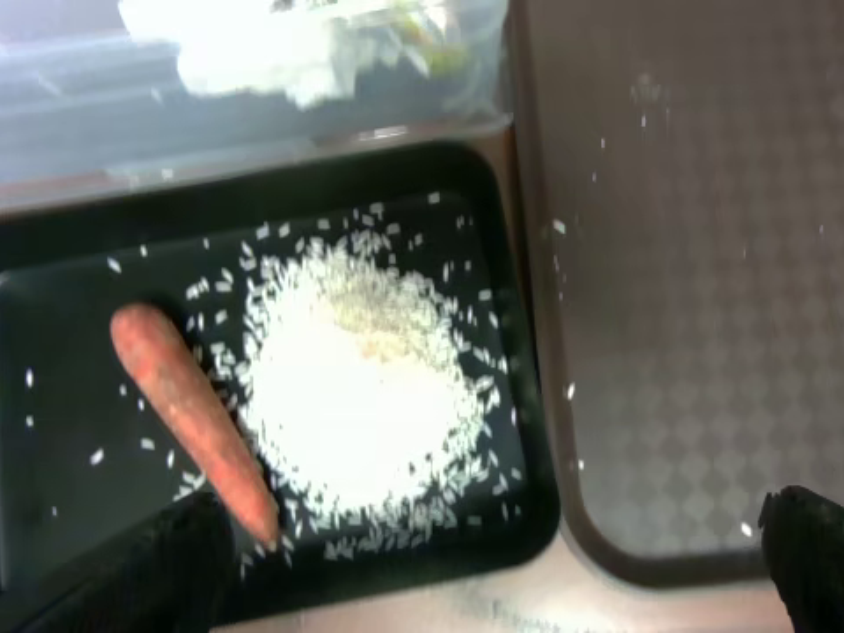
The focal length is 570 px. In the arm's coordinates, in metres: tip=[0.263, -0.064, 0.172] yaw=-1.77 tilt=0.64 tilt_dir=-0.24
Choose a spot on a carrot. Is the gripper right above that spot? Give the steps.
Carrot: pixel (155, 357)
Going straight down, the gripper lands at: (481, 458)
Offset right in the picture: about -0.146 m
Offset up in the picture: about 0.044 m
Picture right, in the arm's axes = (cos(yaw), sin(yaw)) = (cos(-1.77), sin(-1.77)) = (-0.198, -0.980)
Picture up, in the arm's axes = (-sin(yaw), cos(yaw)) = (0.980, -0.198)
Move = offset right * picture right + offset up * picture up = -0.146 * (-0.198, -0.980) + 0.044 * (0.980, -0.198) = (0.072, 0.134) m
Goal = tip + move = (0.263, -0.064) + (0.072, 0.134) = (0.335, 0.070) m
Length of the move = sqrt(0.072^2 + 0.134^2) = 0.152 m
Lined up (within 0.02 m)? 0.152 >= 0.02, so no
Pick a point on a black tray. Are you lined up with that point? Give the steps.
Black tray: pixel (57, 291)
Going straight down, the gripper lands at: (481, 458)
Offset right in the picture: about -0.212 m
Offset up in the picture: about 0.080 m
Picture right, in the arm's axes = (cos(yaw), sin(yaw)) = (cos(-1.77), sin(-1.77)) = (-0.198, -0.980)
Picture up, in the arm's axes = (-sin(yaw), cos(yaw)) = (0.980, -0.198)
Move = offset right * picture right + offset up * picture up = -0.212 * (-0.198, -0.980) + 0.080 * (0.980, -0.198) = (0.120, 0.192) m
Goal = tip + move = (0.263, -0.064) + (0.120, 0.192) = (0.383, 0.128) m
Length of the move = sqrt(0.120^2 + 0.192^2) = 0.226 m
Lined up (within 0.02 m)? 0.226 >= 0.02, so no
